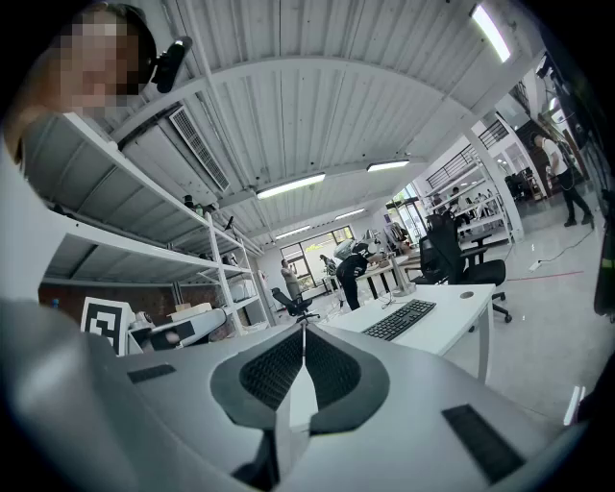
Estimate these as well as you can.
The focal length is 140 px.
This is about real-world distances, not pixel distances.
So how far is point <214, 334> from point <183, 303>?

Somewhere around 0.68 meters.

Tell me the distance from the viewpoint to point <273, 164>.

Approximately 2.15 meters.

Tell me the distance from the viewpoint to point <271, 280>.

It's roughly 5.03 meters from the lens.

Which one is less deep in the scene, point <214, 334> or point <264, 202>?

Point <214, 334> is nearer the lens.

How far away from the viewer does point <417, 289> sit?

I'd say 0.71 meters.

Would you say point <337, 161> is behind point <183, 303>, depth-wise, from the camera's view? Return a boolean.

True

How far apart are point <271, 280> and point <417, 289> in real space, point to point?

Best guess: 4.77 meters.

